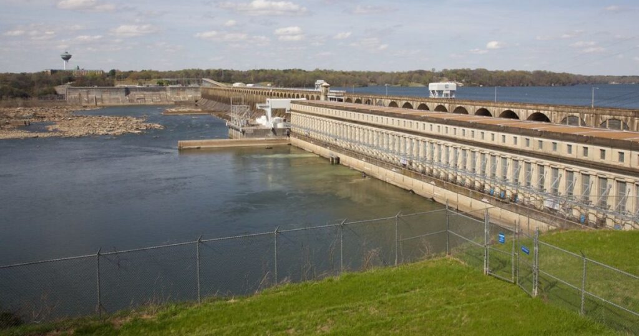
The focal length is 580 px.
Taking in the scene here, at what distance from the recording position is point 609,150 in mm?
24906

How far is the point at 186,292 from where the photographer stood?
1814 cm

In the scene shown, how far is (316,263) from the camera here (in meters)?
20.8

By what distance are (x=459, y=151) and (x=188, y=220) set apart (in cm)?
1744

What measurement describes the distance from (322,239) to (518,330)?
13896mm

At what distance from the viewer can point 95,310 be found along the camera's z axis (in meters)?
15.6

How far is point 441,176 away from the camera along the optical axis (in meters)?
38.3

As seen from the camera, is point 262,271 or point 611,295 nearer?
point 611,295

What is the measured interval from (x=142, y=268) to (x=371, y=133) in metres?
32.4

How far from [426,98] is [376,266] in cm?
5306

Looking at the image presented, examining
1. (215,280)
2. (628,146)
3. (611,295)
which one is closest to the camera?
(611,295)

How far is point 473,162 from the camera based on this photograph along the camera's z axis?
1393 inches

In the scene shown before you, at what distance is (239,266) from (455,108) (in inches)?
1836

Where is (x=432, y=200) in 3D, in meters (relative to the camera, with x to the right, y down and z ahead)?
(7.16, 2.07, 36.50)

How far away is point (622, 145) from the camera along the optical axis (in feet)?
79.3

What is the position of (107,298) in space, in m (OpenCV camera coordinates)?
(-6.62, 4.05, 17.97)

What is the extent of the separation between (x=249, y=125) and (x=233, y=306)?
67.0 meters

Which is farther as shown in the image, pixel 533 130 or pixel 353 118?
pixel 353 118

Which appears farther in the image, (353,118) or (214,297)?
(353,118)

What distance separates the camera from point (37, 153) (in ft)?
198

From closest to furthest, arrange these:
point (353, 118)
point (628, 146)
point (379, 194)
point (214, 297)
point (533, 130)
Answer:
point (214, 297), point (628, 146), point (533, 130), point (379, 194), point (353, 118)

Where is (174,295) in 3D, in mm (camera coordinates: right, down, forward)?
(-4506, 3944, 17922)

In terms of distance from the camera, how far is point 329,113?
61.6 metres
